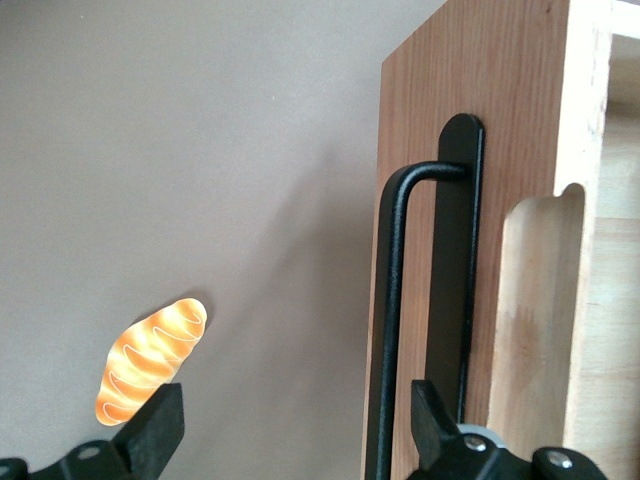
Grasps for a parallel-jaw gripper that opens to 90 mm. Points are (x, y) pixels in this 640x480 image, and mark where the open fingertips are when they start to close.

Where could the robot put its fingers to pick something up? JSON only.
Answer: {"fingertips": [[121, 318], [178, 381]]}

